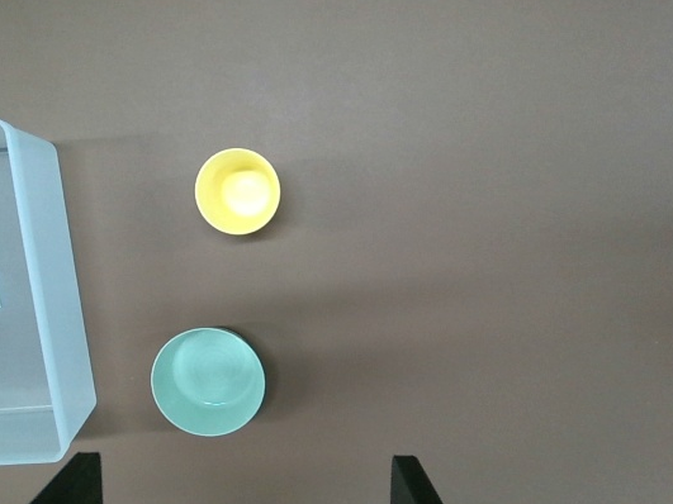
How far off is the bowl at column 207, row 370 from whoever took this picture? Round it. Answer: approx. 56cm
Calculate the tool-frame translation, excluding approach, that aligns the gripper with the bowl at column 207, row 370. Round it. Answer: left: 7cm, down: 8cm
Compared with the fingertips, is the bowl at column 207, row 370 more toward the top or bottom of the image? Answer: top
